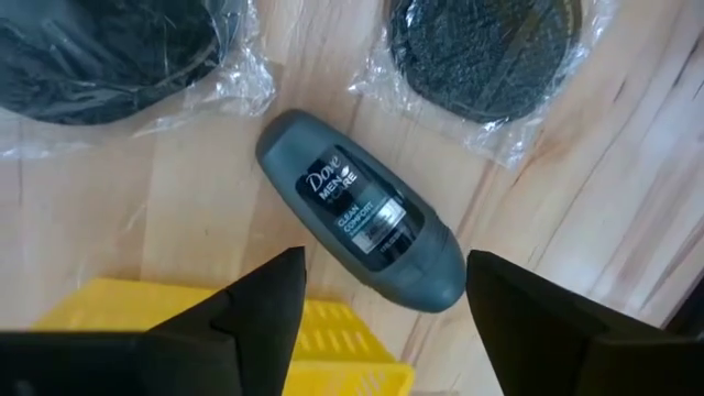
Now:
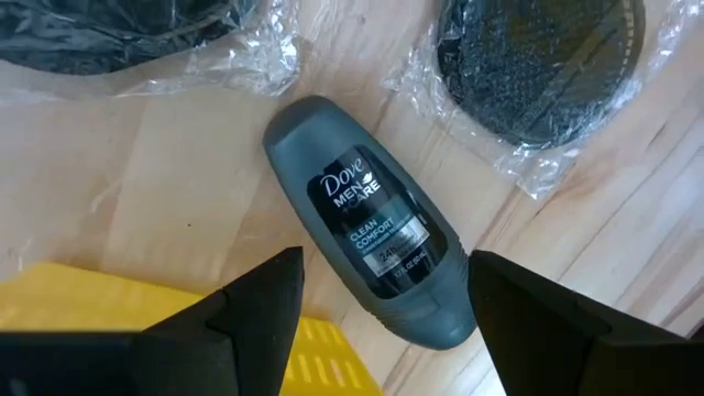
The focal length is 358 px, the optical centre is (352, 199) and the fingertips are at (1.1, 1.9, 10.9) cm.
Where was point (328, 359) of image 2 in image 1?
[340, 331]
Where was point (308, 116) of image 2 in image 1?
[288, 127]
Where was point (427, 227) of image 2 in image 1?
[403, 205]
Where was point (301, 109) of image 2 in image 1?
[282, 122]
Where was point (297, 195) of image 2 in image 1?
[289, 194]
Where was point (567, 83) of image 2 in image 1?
[514, 61]
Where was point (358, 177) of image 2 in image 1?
[337, 172]
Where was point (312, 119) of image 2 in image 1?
[292, 129]
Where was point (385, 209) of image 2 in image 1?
[364, 195]
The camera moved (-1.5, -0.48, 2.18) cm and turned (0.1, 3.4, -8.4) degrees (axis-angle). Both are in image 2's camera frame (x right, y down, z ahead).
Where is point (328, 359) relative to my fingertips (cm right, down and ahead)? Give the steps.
Same point in image 1: (340, 331)
Lens distortion: small
Without the rotation = (340, 331) rotated by (-0.1, -3.4, 8.4) degrees = (299, 328)
Disparity in y = 328 - 359 = -31 px
Pixels from centre = 328 - 199 = 129 px
Depth = (focal length * move down - pixels from centre * move ahead) / disparity = (358 * (-0.48) - 129 * 2.18) / (-31) = (-171.84 - 281.22) / (-31) = -453.06 / (-31) = 14.6 cm
Right of the camera = (x - centre x) * depth / focal length = (328 - 352) * 14.6 / 358 = -1.0 cm
Down from the camera = (y - centre y) * depth / focal length = (359 - 199) * 14.6 / 358 = 6.5 cm
From the fingertips = (right, down, depth) - fingertips = (-1.0, 6.5, 14.6) - (1.1, 1.9, 10.9) = (-2.1, 4.6, 3.7) cm
Is that point where the fingertips would close? no
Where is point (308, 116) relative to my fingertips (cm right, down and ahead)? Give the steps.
Same point in image 1: (288, 127)
Lens distortion: small
Without the rotation = (288, 127) rotated by (-0.1, -3.4, 8.4) degrees = (277, 117)
Disparity in x = 277 - 308 = -31 px
Pixels from centre = 277 - 352 = -75 px
Depth = (focal length * move right - pixels from centre * move ahead) / disparity = (358 * (-1.5) - (-75) * 2.18) / (-31) = (-537 - (-163.5)) / (-31) = -373.5 / (-31) = 12.0 cm
Right of the camera = (x - centre x) * depth / focal length = (308 - 352) * 12.0 / 358 = -1.5 cm
Down from the camera = (y - centre y) * depth / focal length = (116 - 199) * 12.0 / 358 = -2.8 cm
From the fingertips = (right, down, depth) - fingertips = (-1.5, -2.8, 12.0) - (1.1, 1.9, 10.9) = (-2.6, -4.7, 1.1) cm
Is that point where the fingertips would close? no
